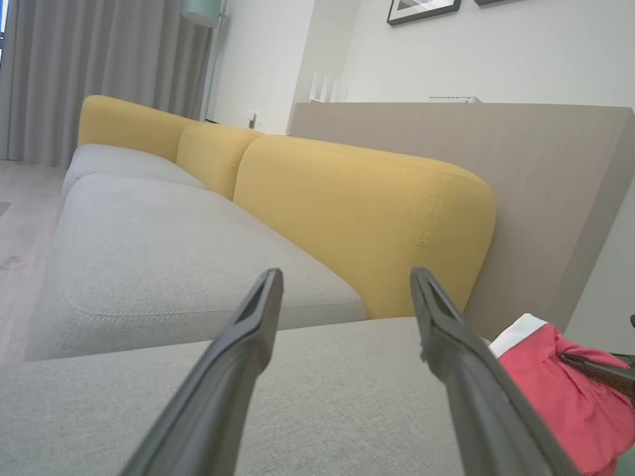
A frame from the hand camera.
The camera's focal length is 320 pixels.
Find out if the point at (141, 20) is farther than 200 cm from the camera Yep.
Let me know the depth of the point at (516, 296). Reply in plain English. Approximately 78.7 cm.
For this image, is the point at (350, 449) less than 10 cm away from the camera? Nope.
I'd like to know the distance between the point at (516, 296) and the point at (538, 248). Reply in plain English. About 13.5 cm, straight-line.
how far apart the point at (369, 235) and the point at (380, 120)
Reply in plain English. They're about 66.0 cm apart.
I'm checking: the point at (538, 248) further than 140 cm from the camera? Nope.
I need the depth offset of the point at (380, 120) relative to the point at (60, 446), please. Reply in plain English. Roughly 106.1 cm farther from the camera.
